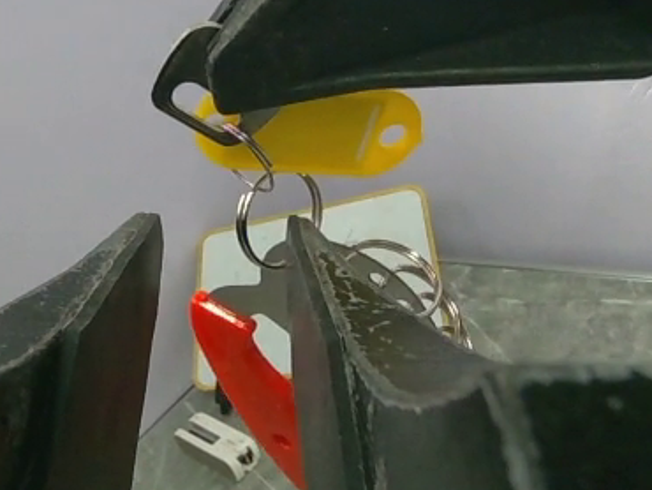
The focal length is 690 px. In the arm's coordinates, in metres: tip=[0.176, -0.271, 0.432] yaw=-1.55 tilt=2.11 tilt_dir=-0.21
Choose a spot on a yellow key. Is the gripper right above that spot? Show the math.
Yellow key: at (363, 133)
Going straight down, the gripper lands at: (255, 238)
Offset right in the picture ~ 0.029 m
Offset up in the picture ~ 0.004 m
Picture right, in the arm's axes = (cos(yaw), sin(yaw)) = (cos(-1.55), sin(-1.55)) = (0.021, -1.000)
Picture up, in the arm's axes = (-sin(yaw), cos(yaw)) = (1.000, 0.021)
Move = offset right * picture right + offset up * picture up = 0.029 * (0.021, -1.000) + 0.004 * (1.000, 0.021) = (0.005, -0.029) m
Target = tip + move = (0.176, -0.271) + (0.005, -0.029) = (0.181, -0.300) m
Distance to move = sqrt(0.005**2 + (-0.029)**2) = 0.029 m
Lined up (within 0.02 m)? 0.029 >= 0.02, so no
